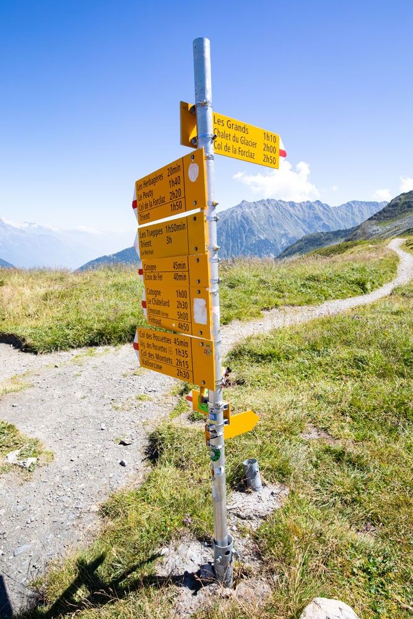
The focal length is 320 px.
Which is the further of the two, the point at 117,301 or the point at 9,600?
the point at 117,301

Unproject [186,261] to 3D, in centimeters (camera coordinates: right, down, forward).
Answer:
(-14, -34, 225)

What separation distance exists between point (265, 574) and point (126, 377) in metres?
5.08

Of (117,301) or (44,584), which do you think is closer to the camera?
(44,584)

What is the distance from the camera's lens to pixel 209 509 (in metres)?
3.28

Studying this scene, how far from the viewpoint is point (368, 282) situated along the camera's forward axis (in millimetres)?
14789

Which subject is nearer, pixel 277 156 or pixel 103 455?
pixel 277 156

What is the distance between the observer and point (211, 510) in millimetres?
3260

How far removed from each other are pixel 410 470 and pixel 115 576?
3.25 m

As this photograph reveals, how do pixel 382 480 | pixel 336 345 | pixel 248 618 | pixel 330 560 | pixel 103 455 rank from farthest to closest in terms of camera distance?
pixel 336 345 > pixel 103 455 > pixel 382 480 > pixel 330 560 > pixel 248 618

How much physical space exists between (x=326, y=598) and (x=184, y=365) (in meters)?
1.97

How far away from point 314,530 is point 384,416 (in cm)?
239

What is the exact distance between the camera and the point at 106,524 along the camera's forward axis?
3.35 m

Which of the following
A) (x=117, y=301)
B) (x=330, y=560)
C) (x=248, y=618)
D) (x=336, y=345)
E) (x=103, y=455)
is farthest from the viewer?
(x=117, y=301)

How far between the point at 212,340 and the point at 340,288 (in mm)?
12998

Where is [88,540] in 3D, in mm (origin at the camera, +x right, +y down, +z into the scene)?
(-1234, 2412, 3338)

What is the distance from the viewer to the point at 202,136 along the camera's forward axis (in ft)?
6.88

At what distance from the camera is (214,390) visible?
2.26 m

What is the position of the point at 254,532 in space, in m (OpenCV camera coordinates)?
(0.46, 2.13, 3.05)

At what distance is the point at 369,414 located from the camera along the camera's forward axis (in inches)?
186

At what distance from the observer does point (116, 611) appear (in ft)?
7.98

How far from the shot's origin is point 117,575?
279cm

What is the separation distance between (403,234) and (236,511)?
254 feet
